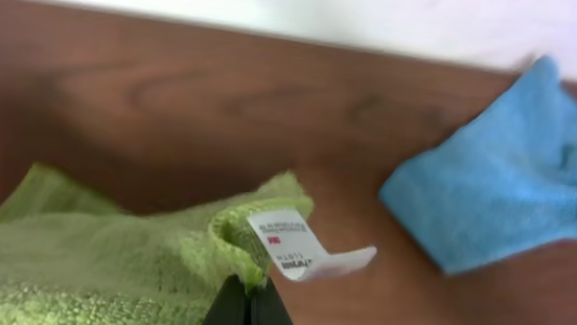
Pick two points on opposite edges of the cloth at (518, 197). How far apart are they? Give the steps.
Physical span ≈ 13.3 cm
Edges: (464, 127), (551, 240)
Apparent span = sqrt((551 - 464)^2 + (240 - 127)^2) = 143 px
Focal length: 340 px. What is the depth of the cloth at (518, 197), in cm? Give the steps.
Distance from the camera = focal length * physical span / apparent span = 340 * 13.3 / 143 = 31.6 cm
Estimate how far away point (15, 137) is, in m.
0.335
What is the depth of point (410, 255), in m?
0.331
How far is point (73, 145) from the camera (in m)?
0.337
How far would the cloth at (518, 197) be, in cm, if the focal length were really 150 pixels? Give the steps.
Distance from the camera = focal length * physical span / apparent span = 150 * 13.3 / 143 = 14.0 cm
